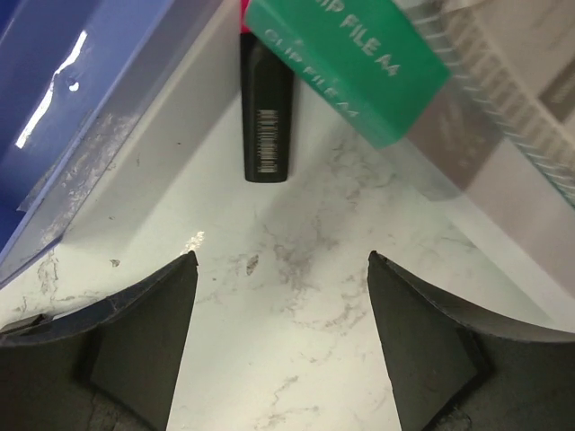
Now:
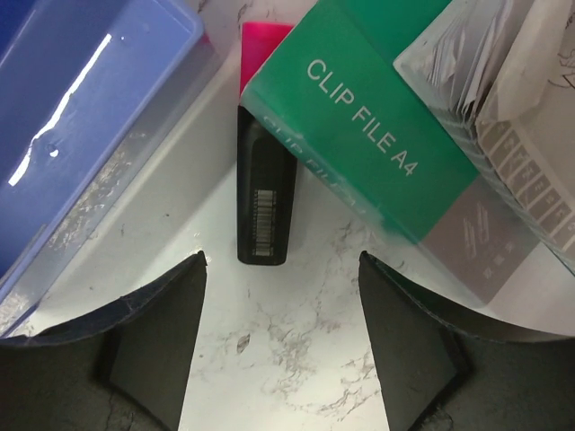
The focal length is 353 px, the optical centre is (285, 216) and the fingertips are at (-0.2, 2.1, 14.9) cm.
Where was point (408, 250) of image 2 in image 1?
[394, 149]
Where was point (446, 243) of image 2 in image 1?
[426, 136]
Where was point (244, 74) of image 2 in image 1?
[245, 2]
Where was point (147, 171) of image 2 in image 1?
[160, 102]
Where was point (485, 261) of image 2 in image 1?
[460, 153]
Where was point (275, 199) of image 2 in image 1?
[276, 118]
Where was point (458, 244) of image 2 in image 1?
[436, 137]
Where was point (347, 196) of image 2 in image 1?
[339, 99]
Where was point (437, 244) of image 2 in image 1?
[418, 137]
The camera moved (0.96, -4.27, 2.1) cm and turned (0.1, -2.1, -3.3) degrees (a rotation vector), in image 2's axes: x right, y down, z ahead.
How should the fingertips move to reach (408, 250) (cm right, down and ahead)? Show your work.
In image 1: (394, 149)
Lens distortion: small
With the camera's turn undone = (394, 149) rotated by (-0.1, 2.1, 3.3) degrees = (412, 156)
Parallax in y = 156 − 250 = -94 px
Pixels from centre = 156 − 216 = -60 px
Depth = (focal length × move down − pixels from centre × move ahead) / parallax = (353 × (-4.27) − (-60) × 2.1) / (-94) = (-1507.31 − (-126)) / (-94) = -1381.31 / (-94) = 14.7 cm
Right of the camera = (x − centre x) × depth / focal length = (408 − 285) × 14.7 / 353 = 5.1 cm
Down from the camera = (y − centre y) × depth / focal length = (250 − 216) × 14.7 / 353 = 1.4 cm
From the fingertips = (right, down, depth) − fingertips = (5.1, 1.4, 14.7) − (-0.2, 2.1, 14.9) = (5.3, -0.7, -0.2) cm
Between the fingers? no
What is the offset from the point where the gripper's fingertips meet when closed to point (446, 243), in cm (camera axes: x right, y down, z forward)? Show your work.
In image 1: (426, 136)
Lens distortion: small
With the camera's turn undone = (426, 136) rotated by (-0.1, 2.1, 3.3) degrees = (446, 144)
Parallax in y = 144 − 243 = -99 px
Pixels from centre = 144 − 216 = -72 px
Depth = (focal length × move down − pixels from centre × move ahead) / parallax = (353 × (-4.27) − (-72) × 2.1) / (-99) = (-1507.31 − (-151.2)) / (-99) = -1356.11 / (-99) = 13.7 cm
Right of the camera = (x − centre x) × depth / focal length = (446 − 285) × 13.7 / 353 = 6.2 cm
Down from the camera = (y − centre y) × depth / focal length = (243 − 216) × 13.7 / 353 = 1.0 cm
From the fingertips = (right, down, depth) − fingertips = (6.2, 1.0, 13.7) − (-0.2, 2.1, 14.9) = (6.4, -1.1, -1.2) cm
Between the fingers? no
